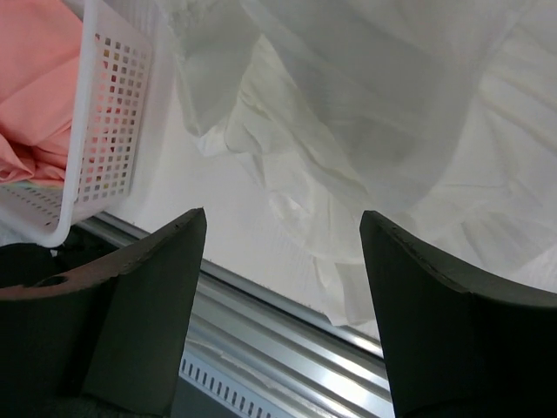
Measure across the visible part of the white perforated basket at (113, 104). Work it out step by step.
Actual size ~ 24.8 cm
Edges: (38, 244), (139, 31)
Size in the image = sqrt((139 - 38)**2 + (244 - 31)**2) = 236 px
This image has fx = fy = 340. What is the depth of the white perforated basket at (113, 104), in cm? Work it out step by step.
Depth = focal length * actual size / size in the image = 340 * 24.8 / 236 = 35.7 cm
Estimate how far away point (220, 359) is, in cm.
38.2
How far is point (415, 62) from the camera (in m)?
0.265
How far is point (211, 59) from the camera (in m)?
0.335
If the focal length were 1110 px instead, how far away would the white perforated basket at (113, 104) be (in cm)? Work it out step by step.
Depth = focal length * actual size / size in the image = 1110 * 24.8 / 236 = 116.6 cm
